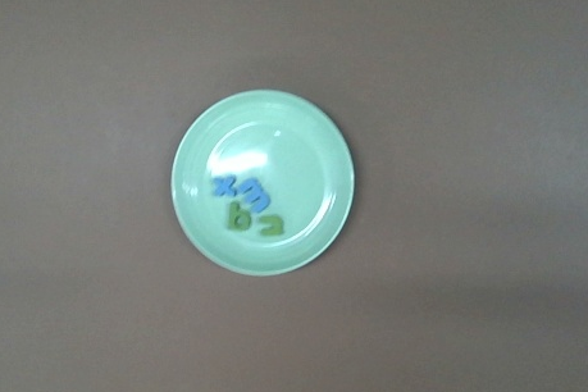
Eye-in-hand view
What's the actual width across the green plate seen at (261, 168)? Tell me briefly. roughly 19.8 centimetres
Give me the depth of the green plate seen at (261, 168). Tell me briefly. The depth is 56.0 centimetres.
